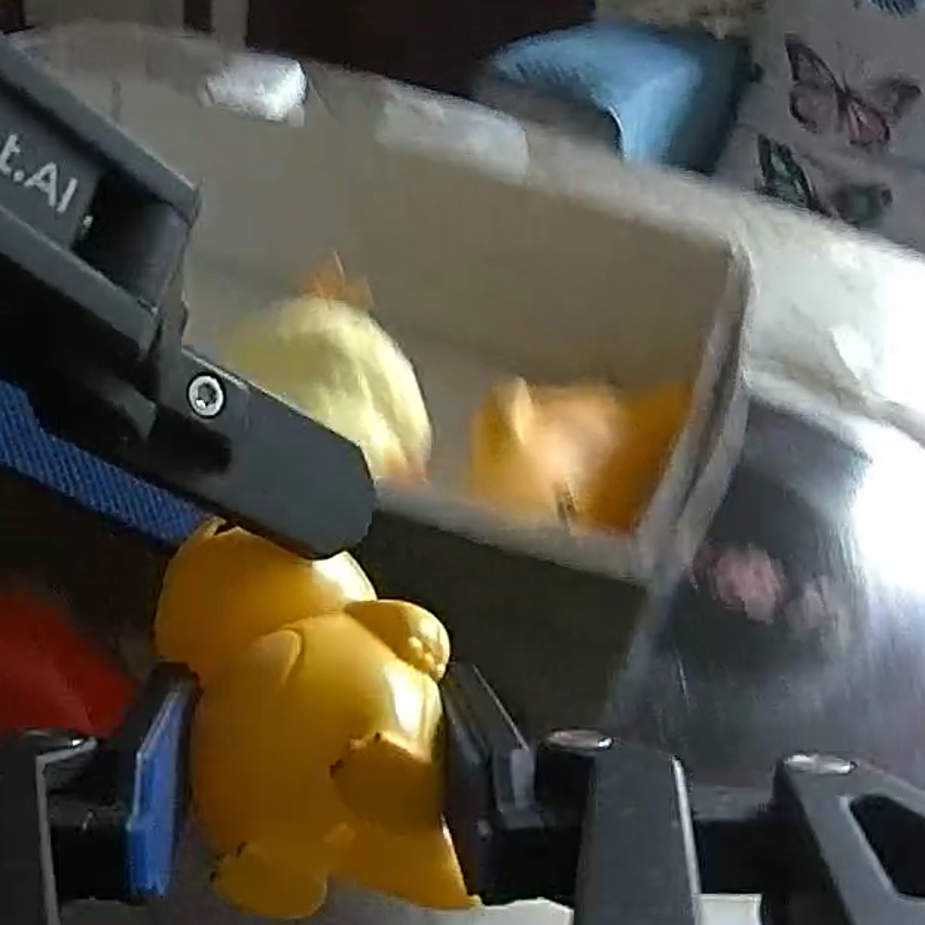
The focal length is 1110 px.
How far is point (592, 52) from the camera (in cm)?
136.6
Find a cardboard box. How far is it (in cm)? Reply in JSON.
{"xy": [490, 275], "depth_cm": 38.4}
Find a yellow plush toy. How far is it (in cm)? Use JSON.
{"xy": [316, 772], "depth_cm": 12.3}
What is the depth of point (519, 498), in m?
0.246
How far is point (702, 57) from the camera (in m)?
1.479
